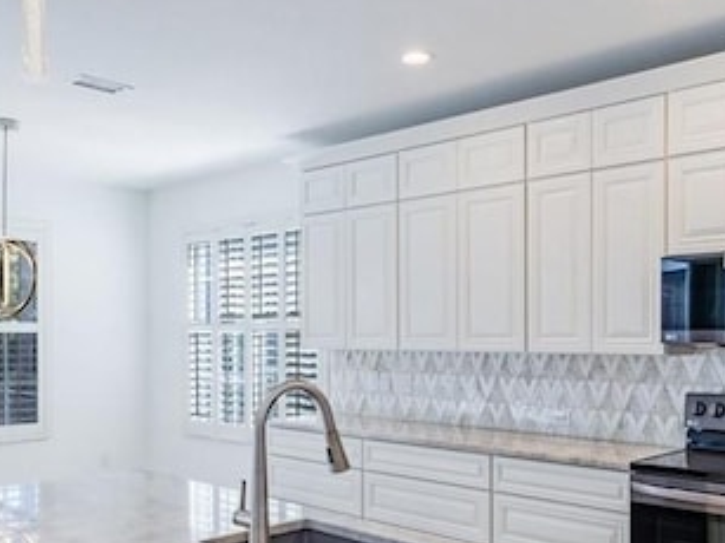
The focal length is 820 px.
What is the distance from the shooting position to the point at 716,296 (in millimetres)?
3387

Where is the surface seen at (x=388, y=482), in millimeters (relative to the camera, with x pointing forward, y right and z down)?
(4285, 139, 1129)

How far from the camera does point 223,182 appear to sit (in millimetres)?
6479

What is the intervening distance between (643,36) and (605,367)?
155 cm

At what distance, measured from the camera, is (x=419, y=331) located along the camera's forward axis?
4.54 m

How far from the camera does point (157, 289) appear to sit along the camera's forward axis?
715cm

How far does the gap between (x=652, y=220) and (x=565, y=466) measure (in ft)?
3.74

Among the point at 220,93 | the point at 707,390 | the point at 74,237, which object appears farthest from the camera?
the point at 74,237

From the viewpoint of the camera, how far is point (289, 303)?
592 cm

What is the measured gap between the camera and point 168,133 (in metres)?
5.19

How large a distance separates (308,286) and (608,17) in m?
2.51

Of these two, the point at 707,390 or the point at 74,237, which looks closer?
the point at 707,390

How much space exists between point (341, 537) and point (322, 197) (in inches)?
124

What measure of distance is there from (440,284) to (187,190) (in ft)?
10.2

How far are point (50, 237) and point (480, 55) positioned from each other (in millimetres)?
4206

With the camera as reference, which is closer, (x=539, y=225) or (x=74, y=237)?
(x=539, y=225)

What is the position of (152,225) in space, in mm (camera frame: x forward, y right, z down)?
(7259, -1843, -389)

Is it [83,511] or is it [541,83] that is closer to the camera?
[83,511]

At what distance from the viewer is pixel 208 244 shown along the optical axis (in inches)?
261

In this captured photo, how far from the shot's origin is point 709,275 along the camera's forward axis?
3415 mm

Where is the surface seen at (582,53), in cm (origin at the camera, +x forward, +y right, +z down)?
(379, 99, -97)

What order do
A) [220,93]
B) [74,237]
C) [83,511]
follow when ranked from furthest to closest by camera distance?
1. [74,237]
2. [220,93]
3. [83,511]

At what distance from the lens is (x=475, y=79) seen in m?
4.16
